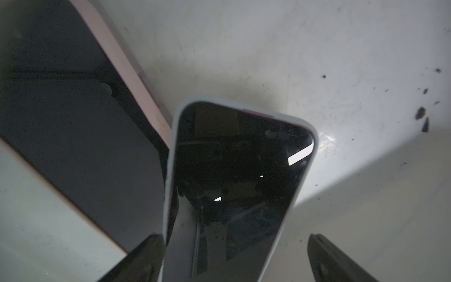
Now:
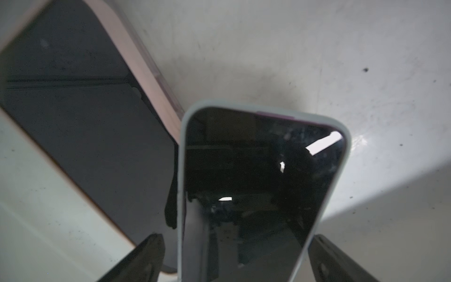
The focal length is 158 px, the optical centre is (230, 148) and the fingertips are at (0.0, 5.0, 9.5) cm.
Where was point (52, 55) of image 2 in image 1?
[21, 45]
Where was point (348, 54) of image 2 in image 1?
[309, 62]
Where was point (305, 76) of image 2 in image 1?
[276, 79]
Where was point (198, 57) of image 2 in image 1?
[180, 58]
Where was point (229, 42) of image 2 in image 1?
[208, 45]
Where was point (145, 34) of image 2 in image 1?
[126, 32]
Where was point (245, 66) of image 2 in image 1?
[224, 68]
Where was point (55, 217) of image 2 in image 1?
[19, 221]
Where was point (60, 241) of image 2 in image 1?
[24, 249]
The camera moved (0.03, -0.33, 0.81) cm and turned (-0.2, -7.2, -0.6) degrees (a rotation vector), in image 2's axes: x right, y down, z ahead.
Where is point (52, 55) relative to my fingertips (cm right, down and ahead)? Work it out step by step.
Same point in image 1: (21, 45)
Lens distortion: small
With the camera's turn undone = (21, 45) rotated by (0.2, 7.2, 0.6) degrees = (69, 57)
Shift in x = 69 − 52 = 17 px
Pixels from centre = 69 − 230 = -161 px
Depth = (focal length × move right − pixels from centre × move ahead) ÷ shift = (158 × 0.03 − (-161) × 0.81) ÷ 17 = (4.74 − (-130.41)) ÷ 17 = 135.15 ÷ 17 = 8.0 cm
Right of the camera ≈ -9.0 cm
Down from the camera ≈ -4.4 cm
Offset = (right, down, depth) − fingertips = (-9.0, -4.4, 8.0) − (0.0, 5.0, 9.5) = (-9.0, -9.4, -1.5) cm
Would closing now pinch that exact spot? no
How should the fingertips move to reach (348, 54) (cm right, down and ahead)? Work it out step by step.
Same point in image 1: (309, 62)
Lens distortion: small
With the camera's turn undone = (309, 62) rotated by (0.2, 7.2, 0.6) degrees = (337, 56)
Shift in x = 337 − 348 = -11 px
Pixels from centre = 337 − 230 = 107 px
Depth = (focal length × move right − pixels from centre × move ahead) ÷ shift = (158 × 0.03 − 107 × 0.81) ÷ (-11) = (4.74 − 86.67) ÷ (-11) = -81.93 ÷ (-11) = 7.4 cm
Right of the camera ≈ 5.5 cm
Down from the camera ≈ -4.2 cm
Offset = (right, down, depth) − fingertips = (5.5, -4.2, 7.4) − (0.0, 5.0, 9.5) = (5.5, -9.2, -2.1) cm
Would closing now pinch that exact spot? no
